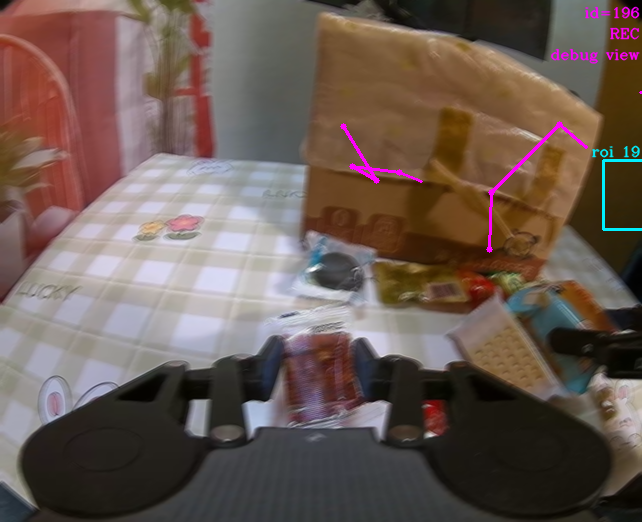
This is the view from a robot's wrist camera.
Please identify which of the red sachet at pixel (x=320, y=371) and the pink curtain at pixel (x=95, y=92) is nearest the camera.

red sachet

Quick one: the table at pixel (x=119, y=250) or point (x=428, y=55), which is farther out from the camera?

table at pixel (x=119, y=250)

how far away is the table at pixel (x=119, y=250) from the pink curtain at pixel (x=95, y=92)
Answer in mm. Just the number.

300

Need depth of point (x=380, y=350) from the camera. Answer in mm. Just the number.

218

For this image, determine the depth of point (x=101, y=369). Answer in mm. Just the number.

167

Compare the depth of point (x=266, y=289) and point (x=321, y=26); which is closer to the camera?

point (x=321, y=26)

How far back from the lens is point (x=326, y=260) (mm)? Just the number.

261

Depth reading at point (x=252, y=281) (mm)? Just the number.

264

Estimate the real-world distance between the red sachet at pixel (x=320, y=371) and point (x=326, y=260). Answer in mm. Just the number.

127

